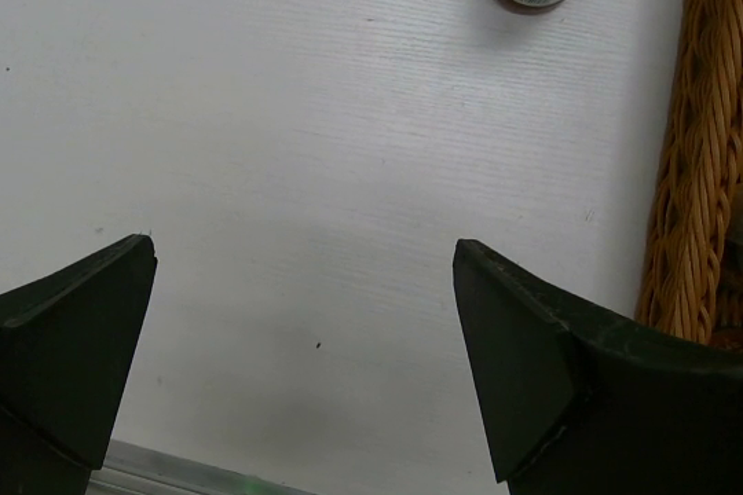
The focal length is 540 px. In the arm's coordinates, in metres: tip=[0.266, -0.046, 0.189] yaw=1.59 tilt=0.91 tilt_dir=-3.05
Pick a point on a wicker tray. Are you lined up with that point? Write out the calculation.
Wicker tray: at (717, 146)
Where the gripper would land if lowered straight down: (341, 224)
Error right in the picture ≈ 0.177 m
Error up in the picture ≈ 0.039 m
Picture right, in the arm's axes = (cos(yaw), sin(yaw)) = (cos(1.59), sin(1.59)) = (-0.019, 1.000)
Picture up, in the arm's axes = (-sin(yaw), cos(yaw)) = (-1.000, -0.019)
Move = error right × picture right + error up × picture up = 0.177 × (-0.019, 1.000) + 0.039 × (-1.000, -0.019) = (-0.042, 0.176) m
New position = tip + move = (0.266, -0.046) + (-0.042, 0.176) = (0.224, 0.130) m
Length of the move = √((-0.042)² + 0.176²) = 0.181 m
Lined up (within 0.02 m)? 0.181 ≥ 0.02, so no
